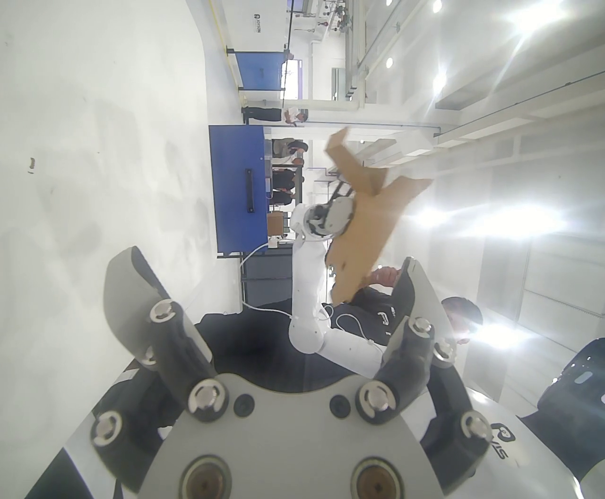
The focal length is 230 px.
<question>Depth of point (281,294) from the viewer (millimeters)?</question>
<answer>It's about 4935 millimeters away.</answer>
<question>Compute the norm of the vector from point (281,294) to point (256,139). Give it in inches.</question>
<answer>Somewhere around 174.6 inches.</answer>
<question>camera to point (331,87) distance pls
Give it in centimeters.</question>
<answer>It's about 597.0 centimeters away.</answer>
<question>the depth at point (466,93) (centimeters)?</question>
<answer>423.0 centimeters.</answer>
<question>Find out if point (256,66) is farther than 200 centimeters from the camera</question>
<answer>Yes</answer>
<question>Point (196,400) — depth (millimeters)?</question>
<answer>Close to 55 millimeters.</answer>
